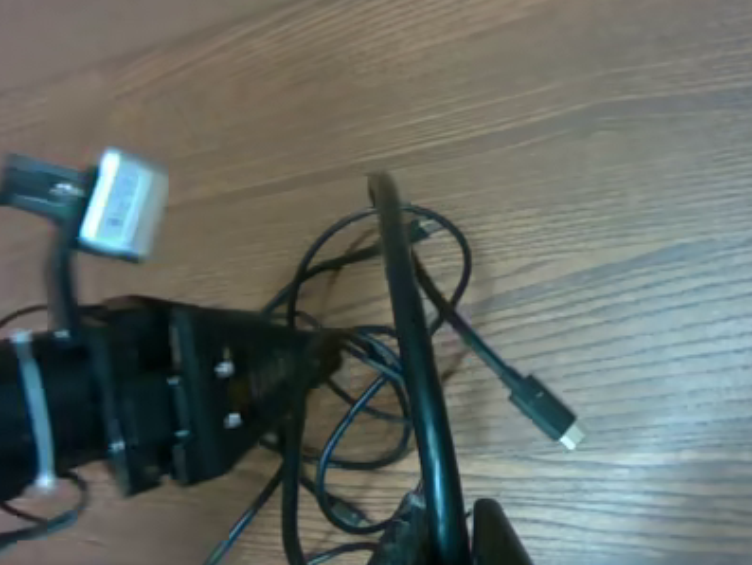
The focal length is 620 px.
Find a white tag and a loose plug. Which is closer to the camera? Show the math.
White tag: pixel (122, 203), depth ≈ 24.0 cm
Loose plug: pixel (550, 425), depth ≈ 36.7 cm
Compare the depths: 24.0 < 36.7
Answer: white tag
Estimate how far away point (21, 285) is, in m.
0.558
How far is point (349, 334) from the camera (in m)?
0.423
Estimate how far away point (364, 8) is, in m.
0.489
